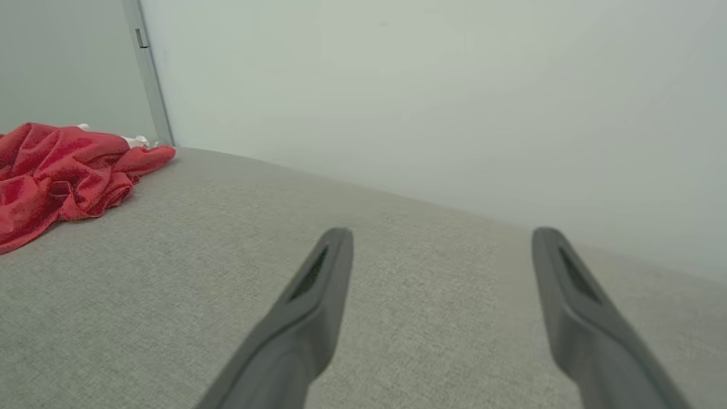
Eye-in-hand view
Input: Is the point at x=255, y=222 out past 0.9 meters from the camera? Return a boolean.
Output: False
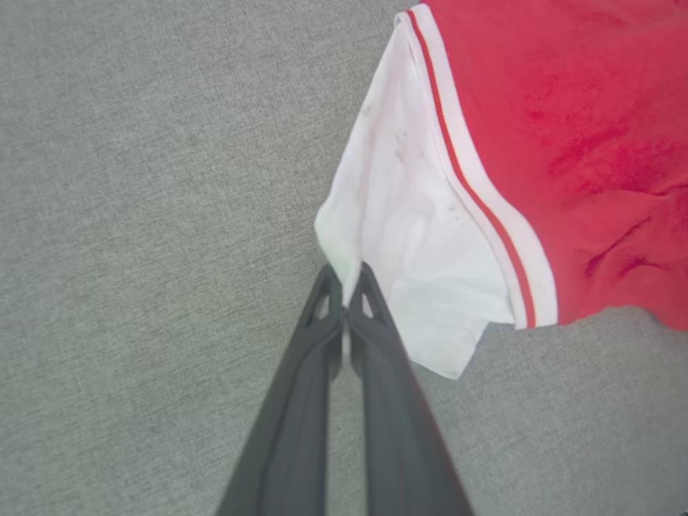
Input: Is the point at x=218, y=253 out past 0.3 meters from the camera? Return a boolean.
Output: False
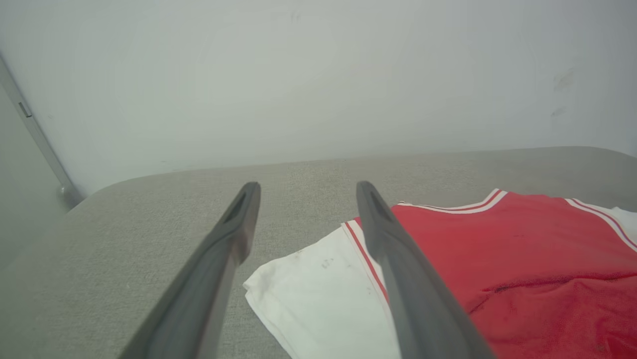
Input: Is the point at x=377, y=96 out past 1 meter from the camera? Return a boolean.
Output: False
